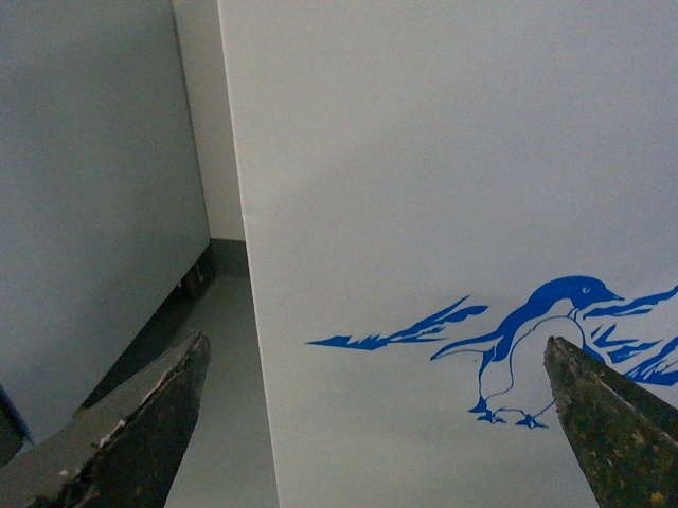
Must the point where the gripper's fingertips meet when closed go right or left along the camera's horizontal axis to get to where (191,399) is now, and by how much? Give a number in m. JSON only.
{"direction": "left", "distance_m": 0.040}

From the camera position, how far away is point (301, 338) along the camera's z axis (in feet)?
0.955

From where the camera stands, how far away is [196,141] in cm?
85.1

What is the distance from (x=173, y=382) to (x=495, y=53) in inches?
7.48

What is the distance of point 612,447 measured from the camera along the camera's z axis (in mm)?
79

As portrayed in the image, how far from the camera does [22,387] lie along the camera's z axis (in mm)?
522

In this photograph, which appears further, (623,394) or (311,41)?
(311,41)

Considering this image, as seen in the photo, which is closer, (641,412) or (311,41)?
(641,412)

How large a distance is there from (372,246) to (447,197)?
0.050 m

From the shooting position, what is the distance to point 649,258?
22.8 cm

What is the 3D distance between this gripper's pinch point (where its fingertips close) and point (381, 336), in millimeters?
180

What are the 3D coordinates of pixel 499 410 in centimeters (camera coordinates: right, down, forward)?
(11.3, 10.5, 29.5)

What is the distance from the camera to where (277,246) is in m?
0.256

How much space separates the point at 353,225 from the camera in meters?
0.240

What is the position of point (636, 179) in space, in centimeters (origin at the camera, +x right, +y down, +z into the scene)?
(14.8, -4.0, 20.9)

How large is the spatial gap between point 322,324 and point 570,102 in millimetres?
187

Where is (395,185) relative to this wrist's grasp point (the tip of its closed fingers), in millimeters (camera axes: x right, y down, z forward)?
(21, -61, 123)

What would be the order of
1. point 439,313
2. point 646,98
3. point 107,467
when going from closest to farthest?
point 107,467 < point 646,98 < point 439,313

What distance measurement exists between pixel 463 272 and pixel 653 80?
12.5 centimetres

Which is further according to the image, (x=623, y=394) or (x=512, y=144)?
(x=512, y=144)

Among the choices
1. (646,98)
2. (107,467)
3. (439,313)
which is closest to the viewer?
(107,467)

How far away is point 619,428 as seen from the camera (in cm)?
7.7

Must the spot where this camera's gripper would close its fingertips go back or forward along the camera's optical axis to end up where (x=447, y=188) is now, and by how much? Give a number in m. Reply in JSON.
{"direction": "forward", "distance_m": 0.121}

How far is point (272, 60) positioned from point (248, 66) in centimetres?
1.3

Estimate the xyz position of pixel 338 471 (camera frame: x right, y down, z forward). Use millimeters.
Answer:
(0, 180, 359)

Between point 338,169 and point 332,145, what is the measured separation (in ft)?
0.044

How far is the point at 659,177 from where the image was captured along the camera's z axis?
0.678ft
